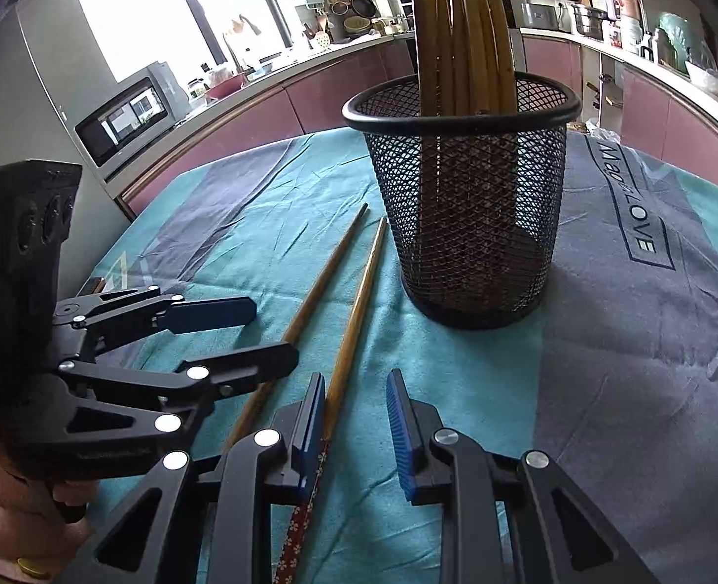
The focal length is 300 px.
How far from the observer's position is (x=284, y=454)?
0.224ft

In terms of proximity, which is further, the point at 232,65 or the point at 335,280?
the point at 232,65

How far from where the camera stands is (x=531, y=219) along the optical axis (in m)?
0.09

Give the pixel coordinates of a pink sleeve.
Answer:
(1, 566)

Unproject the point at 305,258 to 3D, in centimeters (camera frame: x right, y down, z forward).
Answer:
(-3.6, -2.2, 19.7)

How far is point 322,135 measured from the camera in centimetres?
31.9

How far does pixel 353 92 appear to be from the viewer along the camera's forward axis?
4.399 feet

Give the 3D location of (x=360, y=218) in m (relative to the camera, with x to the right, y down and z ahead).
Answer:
(0.001, -0.051, 0.208)

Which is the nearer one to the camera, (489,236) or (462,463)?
(462,463)

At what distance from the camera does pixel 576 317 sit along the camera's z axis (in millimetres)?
116

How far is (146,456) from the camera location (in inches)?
2.45

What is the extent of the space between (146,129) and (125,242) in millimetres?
571

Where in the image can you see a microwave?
(124, 118)

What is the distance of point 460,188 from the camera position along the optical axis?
3.33 inches

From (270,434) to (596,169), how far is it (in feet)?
0.89

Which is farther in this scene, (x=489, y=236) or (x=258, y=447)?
(x=489, y=236)

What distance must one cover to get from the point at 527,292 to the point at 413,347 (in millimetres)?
57

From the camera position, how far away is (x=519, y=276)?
0.11 m

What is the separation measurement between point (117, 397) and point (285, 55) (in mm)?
2138
